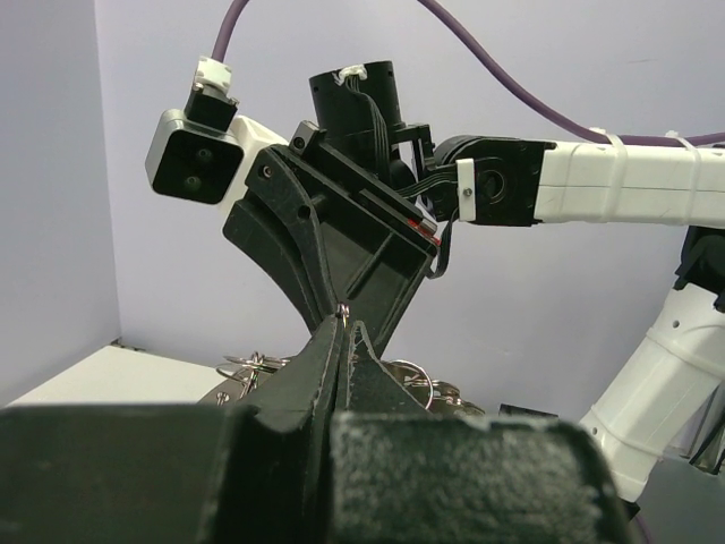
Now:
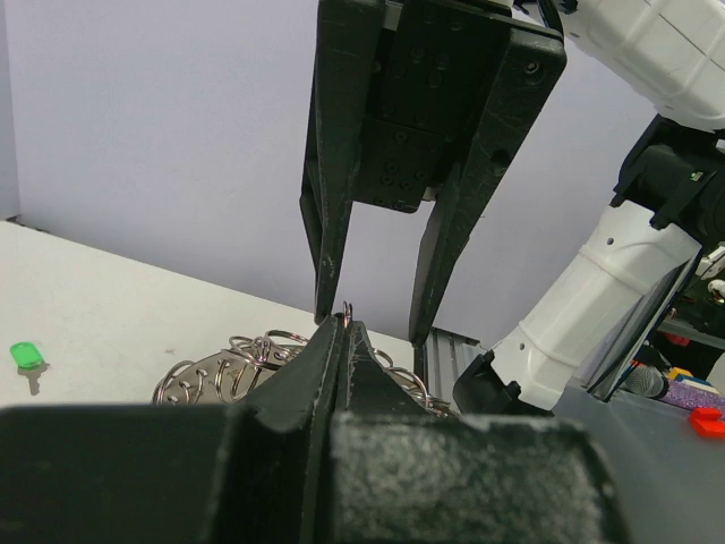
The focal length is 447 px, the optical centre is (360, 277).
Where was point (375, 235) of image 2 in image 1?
[433, 321]
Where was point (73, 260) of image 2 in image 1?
[164, 375]
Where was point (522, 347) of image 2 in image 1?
[595, 431]
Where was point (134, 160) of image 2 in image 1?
[210, 280]
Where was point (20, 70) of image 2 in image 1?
[119, 220]
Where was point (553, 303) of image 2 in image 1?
[614, 385]
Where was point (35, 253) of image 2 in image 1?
[134, 373]
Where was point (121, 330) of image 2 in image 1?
hidden
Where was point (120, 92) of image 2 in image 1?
[195, 225]
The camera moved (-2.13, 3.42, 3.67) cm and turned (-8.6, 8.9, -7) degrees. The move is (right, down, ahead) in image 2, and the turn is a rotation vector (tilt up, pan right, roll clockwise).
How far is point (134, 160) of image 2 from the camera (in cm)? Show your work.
Match in image 1: (210, 280)
Lens distortion: small
Corrected for the turn = (210, 280) rotated by (8.6, -8.9, 7) degrees = (130, 186)
Parallax in y = 186 − 160 = 26 px
Pixels from centre = 186 − 277 = -91 px
Depth = (focal length × move down − pixels from centre × move ahead) / parallax = (447 × 3.42 − (-91) × 3.67) / 26 = (1528.74 − (-333.97)) / 26 = 1862.71 / 26 = 71.6 cm
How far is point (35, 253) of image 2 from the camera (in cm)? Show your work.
Match in image 1: (134, 373)
Lens distortion: small
Corrected for the turn = (134, 373) rotated by (8.6, -8.9, 7) degrees = (37, 276)
Parallax in y = 276 − 253 = 23 px
Pixels from centre = 276 − 277 = -1 px
Depth = (focal length × move down − pixels from centre × move ahead) / parallax = (447 × 3.42 − (-1) × 3.67) / 23 = (1528.74 − (-3.67)) / 23 = 1532.41 / 23 = 66.6 cm
